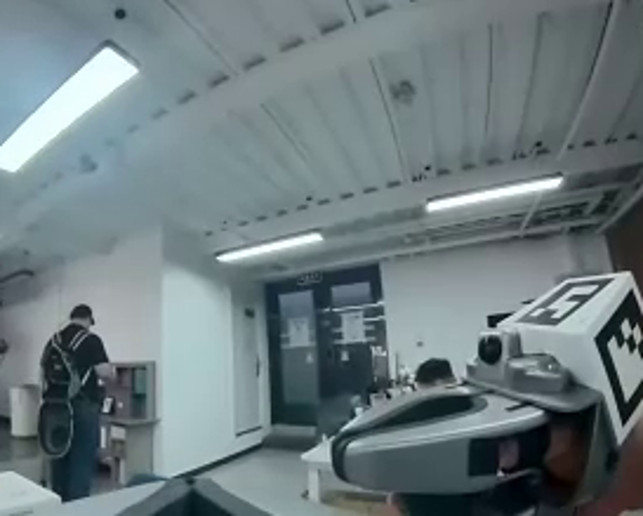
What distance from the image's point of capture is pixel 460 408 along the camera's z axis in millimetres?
218

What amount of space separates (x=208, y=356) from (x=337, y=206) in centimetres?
236.7

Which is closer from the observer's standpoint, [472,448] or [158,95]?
[472,448]

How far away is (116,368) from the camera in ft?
10.854

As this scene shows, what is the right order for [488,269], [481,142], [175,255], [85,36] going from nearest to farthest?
[85,36]
[481,142]
[175,255]
[488,269]

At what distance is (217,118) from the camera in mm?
2164

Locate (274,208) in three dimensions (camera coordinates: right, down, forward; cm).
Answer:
(-50.5, -55.7, 401.3)

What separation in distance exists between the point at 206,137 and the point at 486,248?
382.6 centimetres

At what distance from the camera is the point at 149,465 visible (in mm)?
2935

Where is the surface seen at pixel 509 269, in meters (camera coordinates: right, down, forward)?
(2.427, 0.105, 4.726)

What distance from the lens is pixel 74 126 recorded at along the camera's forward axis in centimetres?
207.1

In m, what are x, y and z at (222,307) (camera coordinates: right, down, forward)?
(-1.314, 0.668, 4.687)

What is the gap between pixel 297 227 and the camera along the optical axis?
413.6 cm

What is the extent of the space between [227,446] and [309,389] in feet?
5.630

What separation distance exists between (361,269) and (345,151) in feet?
9.270

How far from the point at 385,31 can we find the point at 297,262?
388.7cm

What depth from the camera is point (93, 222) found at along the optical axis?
136.45 inches

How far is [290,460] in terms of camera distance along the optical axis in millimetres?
4336

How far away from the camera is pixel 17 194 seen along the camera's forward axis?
2.578 m

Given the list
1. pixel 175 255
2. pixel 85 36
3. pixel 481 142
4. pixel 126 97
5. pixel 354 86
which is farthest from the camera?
pixel 175 255

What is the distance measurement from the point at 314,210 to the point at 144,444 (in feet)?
10.231

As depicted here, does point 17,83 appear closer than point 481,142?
Yes

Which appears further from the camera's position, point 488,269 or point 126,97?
point 488,269
